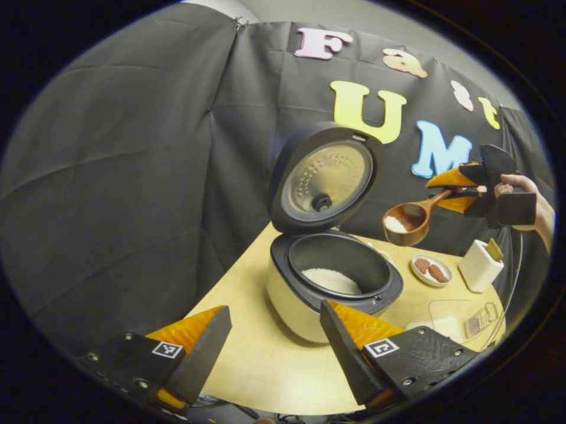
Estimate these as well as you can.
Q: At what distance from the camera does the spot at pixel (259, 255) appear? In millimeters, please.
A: 601 millimeters.
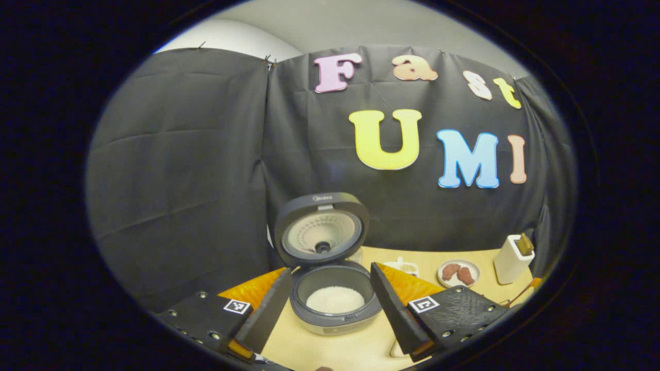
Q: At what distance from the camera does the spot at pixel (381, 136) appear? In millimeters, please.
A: 739 millimeters.
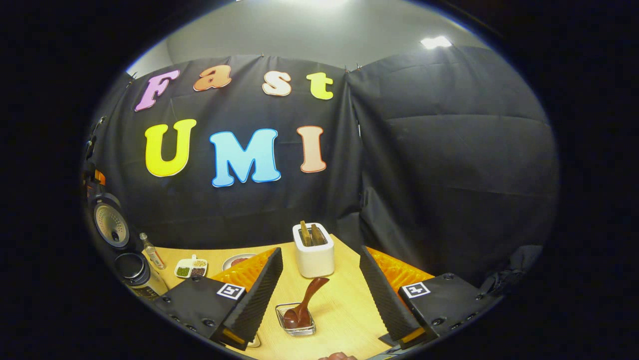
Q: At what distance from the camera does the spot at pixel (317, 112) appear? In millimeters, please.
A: 967 millimeters.
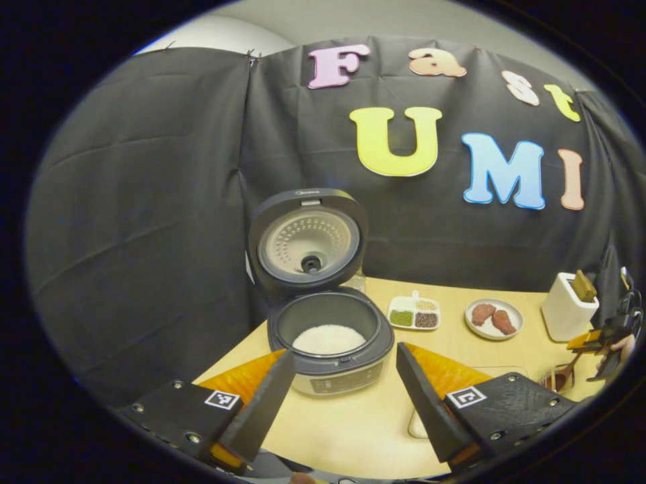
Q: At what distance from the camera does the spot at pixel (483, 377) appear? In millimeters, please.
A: 64 millimeters.
